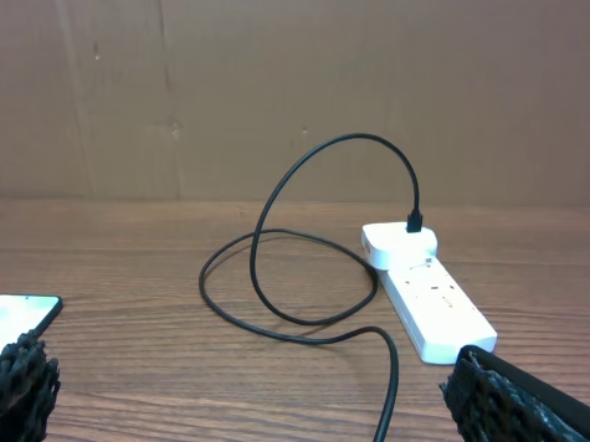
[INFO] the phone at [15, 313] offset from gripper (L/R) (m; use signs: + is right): -0.235
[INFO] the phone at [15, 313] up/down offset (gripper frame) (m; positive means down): 0.173
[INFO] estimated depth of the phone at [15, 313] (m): 0.385
